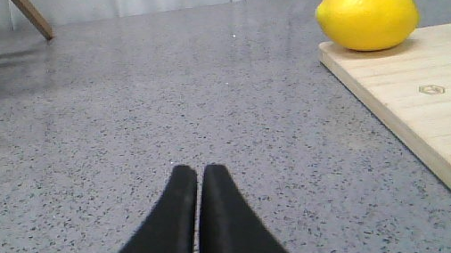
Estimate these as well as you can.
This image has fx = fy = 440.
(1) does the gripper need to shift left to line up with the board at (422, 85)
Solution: nope
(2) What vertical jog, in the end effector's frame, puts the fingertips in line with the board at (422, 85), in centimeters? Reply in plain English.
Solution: The TCP, moving up or down in the gripper's own frame to center on the board at (422, 85), needs to go 5.4 cm down.
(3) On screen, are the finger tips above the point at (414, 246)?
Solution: Yep.
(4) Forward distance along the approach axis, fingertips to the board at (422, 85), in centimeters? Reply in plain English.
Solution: The board at (422, 85) lies ahead of the gripper tips, along the gripper axis, by 20.6 cm.
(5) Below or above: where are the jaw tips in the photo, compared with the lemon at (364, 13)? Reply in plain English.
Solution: The jaw tips appear below the lemon at (364, 13) in the photo.
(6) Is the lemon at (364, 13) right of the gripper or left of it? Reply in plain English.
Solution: To line up with the lemon at (364, 13), the gripper must shift right.
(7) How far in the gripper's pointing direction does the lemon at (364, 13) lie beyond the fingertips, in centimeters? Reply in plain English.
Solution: Along the tool axis, the lemon at (364, 13) sits beyond the tool tip by 26.3 cm.
